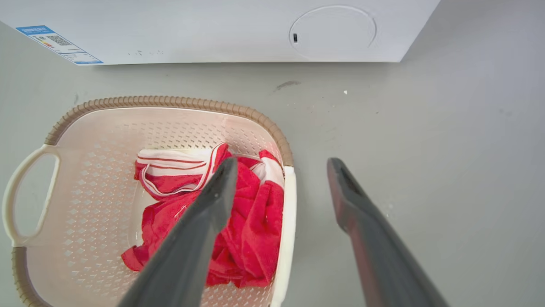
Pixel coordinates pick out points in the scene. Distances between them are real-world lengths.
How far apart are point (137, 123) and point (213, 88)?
0.512 feet

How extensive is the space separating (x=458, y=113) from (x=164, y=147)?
48.3 cm

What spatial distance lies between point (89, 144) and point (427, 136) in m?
0.496

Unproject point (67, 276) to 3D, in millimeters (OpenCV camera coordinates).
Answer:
(-254, 152, 272)

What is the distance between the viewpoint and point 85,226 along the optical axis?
0.322 meters

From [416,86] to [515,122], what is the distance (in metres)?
0.156

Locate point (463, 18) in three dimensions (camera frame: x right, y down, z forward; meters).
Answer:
(0.332, -0.235, 0.367)

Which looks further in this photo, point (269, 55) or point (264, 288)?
point (269, 55)

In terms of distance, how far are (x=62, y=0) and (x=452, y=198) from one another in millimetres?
603

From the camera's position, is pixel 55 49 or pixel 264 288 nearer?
pixel 264 288

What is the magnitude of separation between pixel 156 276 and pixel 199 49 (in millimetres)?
375

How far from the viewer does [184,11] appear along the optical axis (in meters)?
0.288

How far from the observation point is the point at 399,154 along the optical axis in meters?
0.343

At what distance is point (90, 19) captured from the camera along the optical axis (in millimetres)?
316

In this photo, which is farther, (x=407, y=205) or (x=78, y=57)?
(x=78, y=57)

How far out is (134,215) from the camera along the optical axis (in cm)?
38.7

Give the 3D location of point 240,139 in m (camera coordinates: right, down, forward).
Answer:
(-0.044, -0.020, 0.311)

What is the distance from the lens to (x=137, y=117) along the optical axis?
11.86 inches

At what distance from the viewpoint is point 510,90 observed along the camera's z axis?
13.08 inches

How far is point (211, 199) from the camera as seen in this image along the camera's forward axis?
89 mm

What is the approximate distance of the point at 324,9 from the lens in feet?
0.864
